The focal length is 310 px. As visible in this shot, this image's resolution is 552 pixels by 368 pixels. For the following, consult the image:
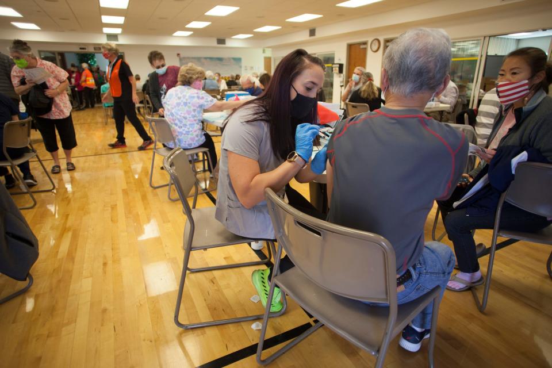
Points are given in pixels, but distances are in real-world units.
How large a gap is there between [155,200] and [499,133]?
2.84 metres

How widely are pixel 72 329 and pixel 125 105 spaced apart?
4029 mm

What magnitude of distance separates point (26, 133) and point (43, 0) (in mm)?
5841

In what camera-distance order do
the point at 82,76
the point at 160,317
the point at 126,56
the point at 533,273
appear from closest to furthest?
the point at 160,317 < the point at 533,273 < the point at 82,76 < the point at 126,56

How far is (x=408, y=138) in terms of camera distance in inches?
31.3

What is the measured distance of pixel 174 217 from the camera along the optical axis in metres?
2.71

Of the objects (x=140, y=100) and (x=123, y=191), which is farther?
(x=140, y=100)

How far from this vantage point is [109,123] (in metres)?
7.63

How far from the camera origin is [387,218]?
0.86 m

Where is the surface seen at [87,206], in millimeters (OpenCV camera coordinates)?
(-1794, 211, 2926)

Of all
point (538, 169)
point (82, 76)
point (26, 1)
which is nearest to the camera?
point (538, 169)

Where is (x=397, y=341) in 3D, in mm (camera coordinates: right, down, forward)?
(551, 716, 1393)

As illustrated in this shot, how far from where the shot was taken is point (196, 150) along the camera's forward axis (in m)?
3.03

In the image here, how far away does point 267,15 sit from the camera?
8594 millimetres

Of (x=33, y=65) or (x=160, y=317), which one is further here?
(x=33, y=65)

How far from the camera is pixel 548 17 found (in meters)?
5.47

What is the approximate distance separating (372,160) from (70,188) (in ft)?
11.8

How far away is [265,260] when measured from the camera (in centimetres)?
203

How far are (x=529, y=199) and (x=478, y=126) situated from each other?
142 centimetres

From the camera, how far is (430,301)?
102cm

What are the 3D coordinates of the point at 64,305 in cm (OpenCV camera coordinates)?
(-114, 65, 165)

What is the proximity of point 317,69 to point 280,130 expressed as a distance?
0.95 ft

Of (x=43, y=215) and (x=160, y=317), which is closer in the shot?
(x=160, y=317)
